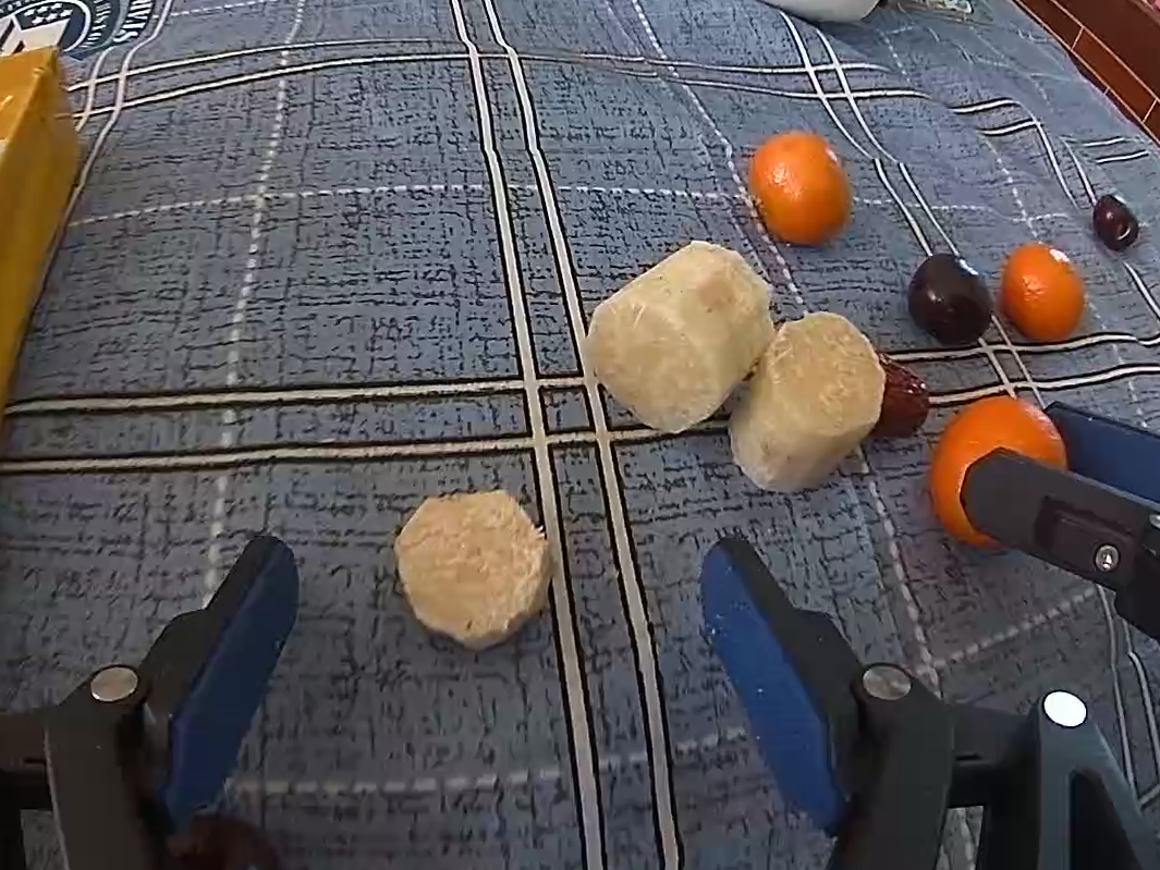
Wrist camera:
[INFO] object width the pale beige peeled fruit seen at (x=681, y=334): 4.2 cm
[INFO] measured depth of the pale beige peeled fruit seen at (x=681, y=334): 12.9 cm
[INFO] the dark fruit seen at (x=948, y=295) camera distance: 16.7 cm
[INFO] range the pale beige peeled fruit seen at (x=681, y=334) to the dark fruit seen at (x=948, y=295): 10.6 cm
